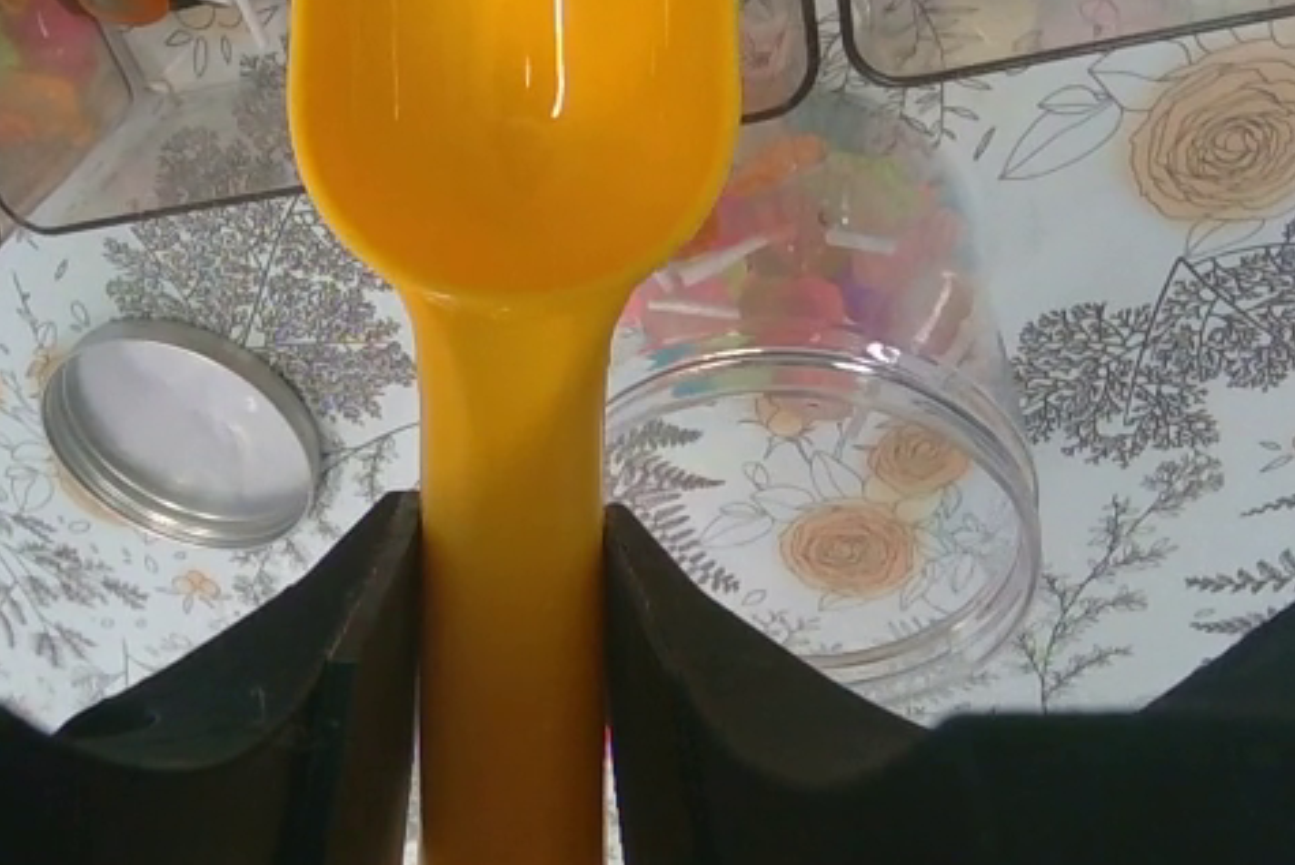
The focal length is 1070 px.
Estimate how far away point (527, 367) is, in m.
0.128
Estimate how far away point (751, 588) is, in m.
0.333
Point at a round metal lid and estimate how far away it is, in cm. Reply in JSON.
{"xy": [170, 424], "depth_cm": 33.2}
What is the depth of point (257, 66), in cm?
24.7
